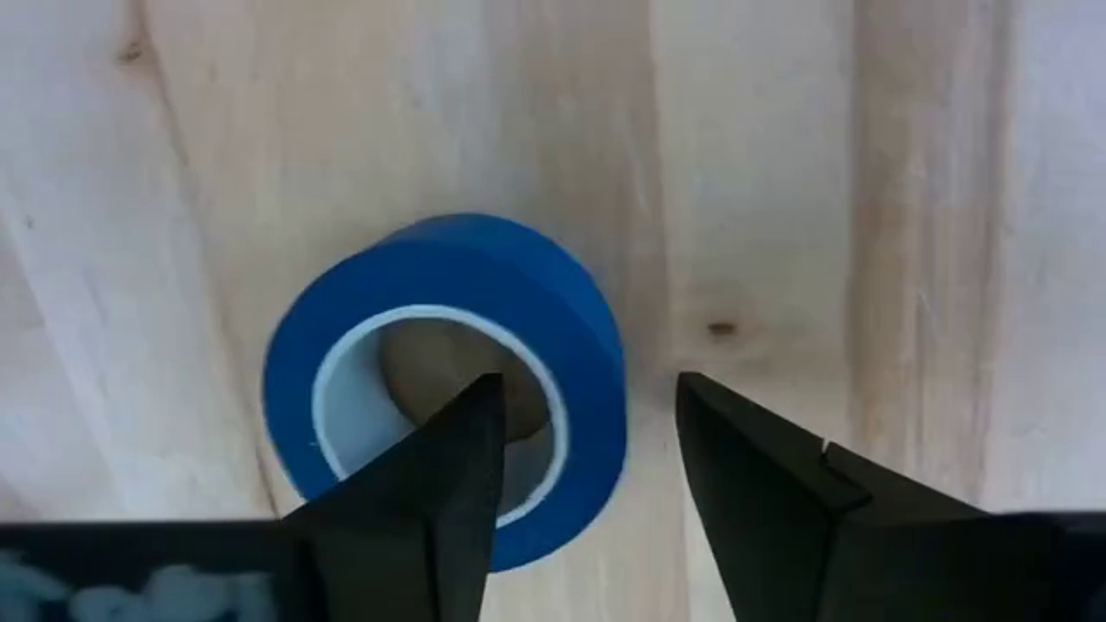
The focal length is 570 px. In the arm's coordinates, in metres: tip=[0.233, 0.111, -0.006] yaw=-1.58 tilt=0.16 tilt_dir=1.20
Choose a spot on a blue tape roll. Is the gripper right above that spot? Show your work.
Blue tape roll: pixel (467, 268)
Where the gripper would land: (605, 404)
Error right in the picture ≈ -0.024 m
Error up in the picture ≈ 0.028 m
Picture right, in the arm's axes = (cos(yaw), sin(yaw)) = (cos(-1.58), sin(-1.58)) = (-0.009, -1.000)
Picture up, in the arm's axes = (-sin(yaw), cos(yaw)) = (1.000, -0.009)
Move = error right · picture right + error up · picture up = -0.024 · (-0.009, -1.000) + 0.028 · (1.000, -0.009) = (0.028, 0.024) m
Goal = tip + move = (0.233, 0.111) + (0.028, 0.024) = (0.261, 0.135) m
Distance to move = √(0.028² + 0.024²) = 0.037 m
Lined up (within 0.02 m)? 0.037 ≥ 0.02, so no
